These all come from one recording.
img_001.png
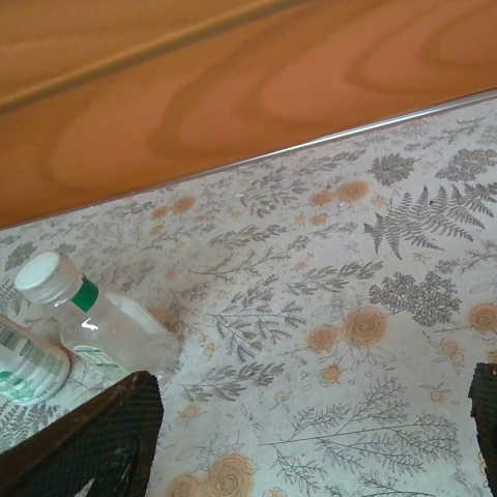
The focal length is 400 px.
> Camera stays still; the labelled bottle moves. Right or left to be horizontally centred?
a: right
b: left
a
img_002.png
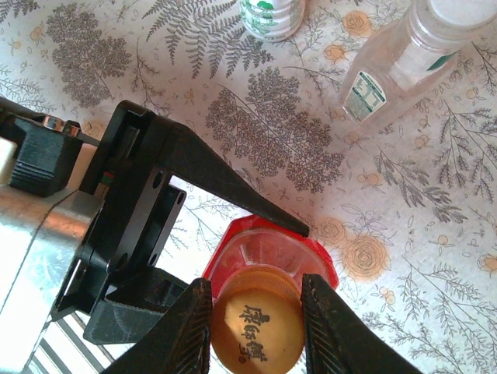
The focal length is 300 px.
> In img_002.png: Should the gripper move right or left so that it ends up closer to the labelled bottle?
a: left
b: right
b
